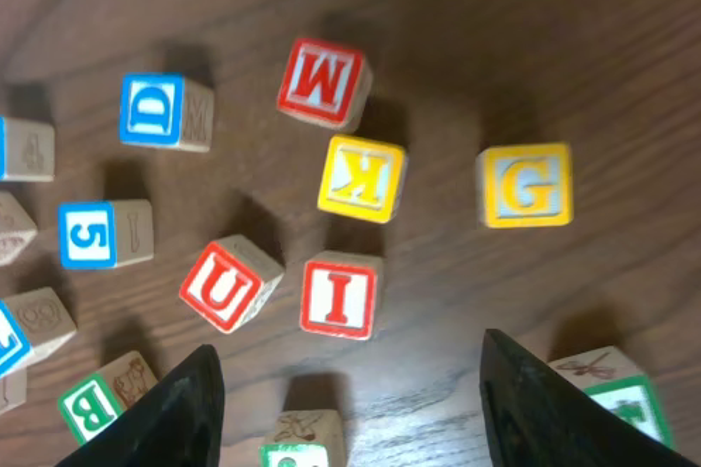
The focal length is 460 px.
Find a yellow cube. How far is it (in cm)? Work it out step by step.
Location: (366, 162)
Edges: (354, 216), (370, 140)
Apparent span = √((370 - 354)² + (216 - 140)²) = 78 px
Actual span ≈ 3.1 cm
Distance from the camera = focal length × actual span / apparent span = 460 × 3.1 / 78 = 18.3 cm
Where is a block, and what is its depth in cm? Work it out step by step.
Location: (234, 277)
Edges: (203, 315), (257, 248)
Apparent span = √((257 - 203)² + (315 - 248)²) = 86 px
Actual span ≈ 3.8 cm
Distance from the camera = focal length × actual span / apparent span = 460 × 3.8 / 86 = 20.3 cm
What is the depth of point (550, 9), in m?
0.197
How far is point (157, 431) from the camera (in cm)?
6.3
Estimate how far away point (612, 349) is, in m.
0.191
